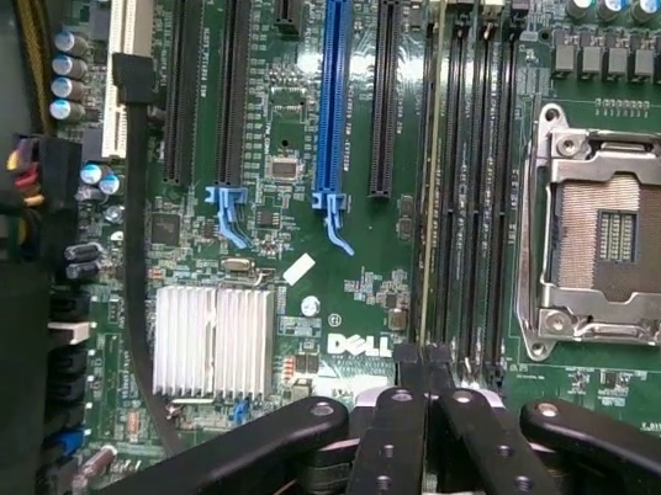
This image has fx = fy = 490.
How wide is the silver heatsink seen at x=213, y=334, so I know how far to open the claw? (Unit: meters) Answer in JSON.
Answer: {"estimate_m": 0.04}
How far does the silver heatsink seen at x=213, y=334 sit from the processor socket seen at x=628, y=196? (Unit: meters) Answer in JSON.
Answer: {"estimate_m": 0.17}
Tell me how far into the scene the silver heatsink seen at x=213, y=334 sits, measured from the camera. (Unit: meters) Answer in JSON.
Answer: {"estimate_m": 0.19}
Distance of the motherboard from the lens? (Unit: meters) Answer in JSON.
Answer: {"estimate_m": 0.19}
